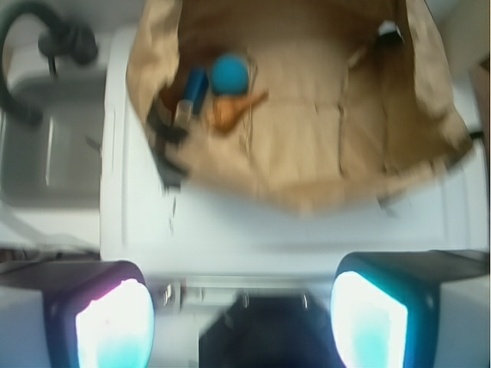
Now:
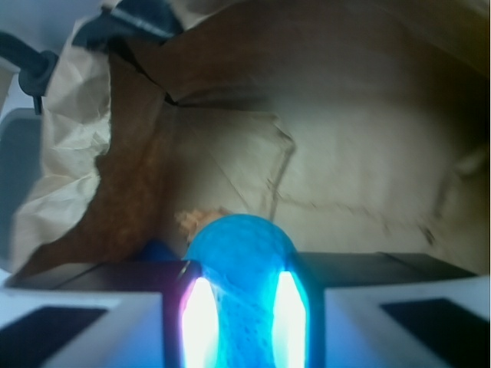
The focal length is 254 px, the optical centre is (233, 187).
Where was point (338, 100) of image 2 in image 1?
[279, 37]
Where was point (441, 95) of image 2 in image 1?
[336, 28]
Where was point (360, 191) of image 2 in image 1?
[298, 88]
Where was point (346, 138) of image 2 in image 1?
[286, 59]
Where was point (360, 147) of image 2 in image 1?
[295, 64]
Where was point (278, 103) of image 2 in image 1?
[243, 42]
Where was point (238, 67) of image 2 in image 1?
[219, 19]
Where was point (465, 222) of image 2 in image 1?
[358, 98]
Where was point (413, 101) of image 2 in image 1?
[321, 34]
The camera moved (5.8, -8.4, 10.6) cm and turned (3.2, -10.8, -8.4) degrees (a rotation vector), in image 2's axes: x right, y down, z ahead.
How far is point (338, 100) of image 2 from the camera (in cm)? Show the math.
Match in image 1: (279, 37)
Lens distortion: too large to triangulate
Depth ≈ 17.2 cm
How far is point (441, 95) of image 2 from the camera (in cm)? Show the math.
Match in image 1: (336, 28)
Lens distortion: too large to triangulate
Depth ≈ 15.1 cm
